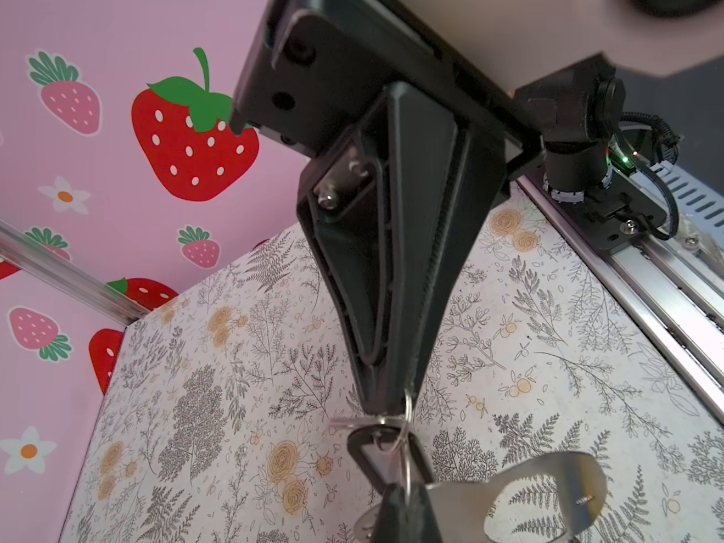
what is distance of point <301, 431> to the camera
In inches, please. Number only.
16.1
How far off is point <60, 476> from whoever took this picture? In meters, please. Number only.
0.576
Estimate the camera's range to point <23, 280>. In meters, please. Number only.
0.679
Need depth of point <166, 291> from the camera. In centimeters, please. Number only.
80.0
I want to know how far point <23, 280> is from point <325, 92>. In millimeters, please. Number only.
790
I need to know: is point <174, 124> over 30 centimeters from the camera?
yes
